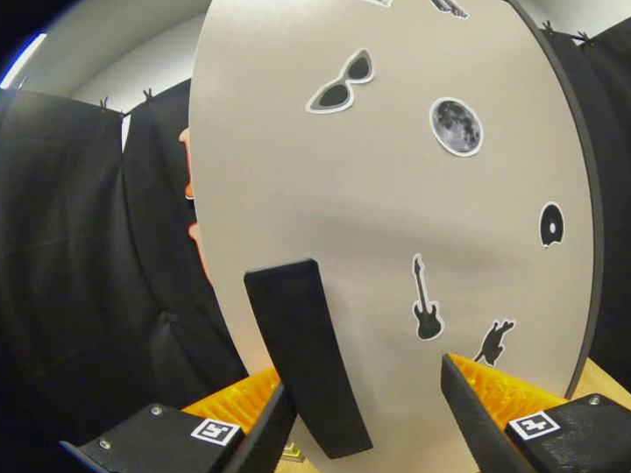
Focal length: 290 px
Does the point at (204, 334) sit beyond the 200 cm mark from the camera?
No
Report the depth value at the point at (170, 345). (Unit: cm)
About 87.7 cm
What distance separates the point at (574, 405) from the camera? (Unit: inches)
About 1.9 in
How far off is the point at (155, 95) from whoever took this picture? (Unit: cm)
About 94.7 cm
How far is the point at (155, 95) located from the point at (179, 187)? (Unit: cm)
About 55.2 cm
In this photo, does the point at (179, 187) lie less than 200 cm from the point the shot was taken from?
Yes
